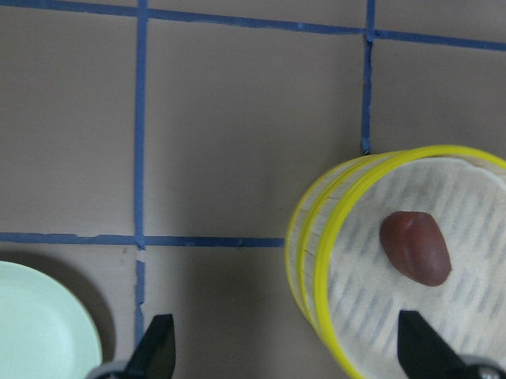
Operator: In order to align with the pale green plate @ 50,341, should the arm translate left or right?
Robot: Hmm, left.
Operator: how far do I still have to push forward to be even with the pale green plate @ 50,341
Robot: Around 7.8 in to go.
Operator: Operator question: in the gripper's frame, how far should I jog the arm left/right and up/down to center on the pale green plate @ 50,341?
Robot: It's 8.8 in left and 4.7 in down in the gripper's frame.
